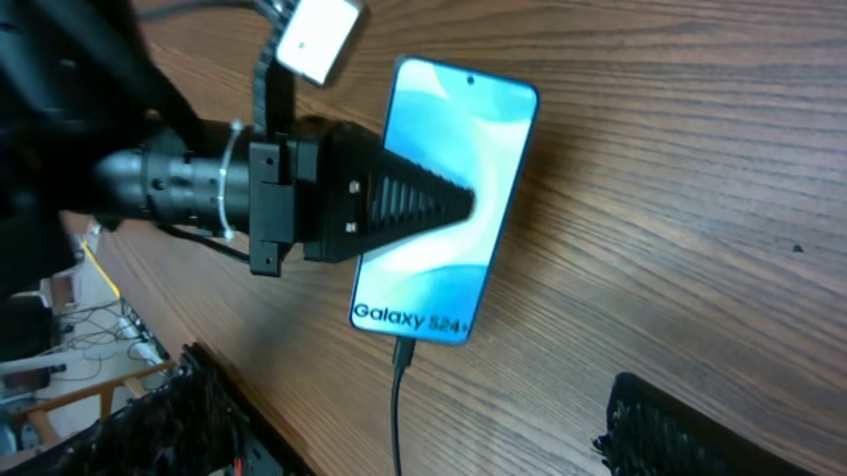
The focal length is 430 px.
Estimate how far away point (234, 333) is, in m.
0.55
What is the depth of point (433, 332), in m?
0.26
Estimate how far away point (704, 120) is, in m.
0.26
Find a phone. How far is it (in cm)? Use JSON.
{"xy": [463, 111], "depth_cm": 21.9}
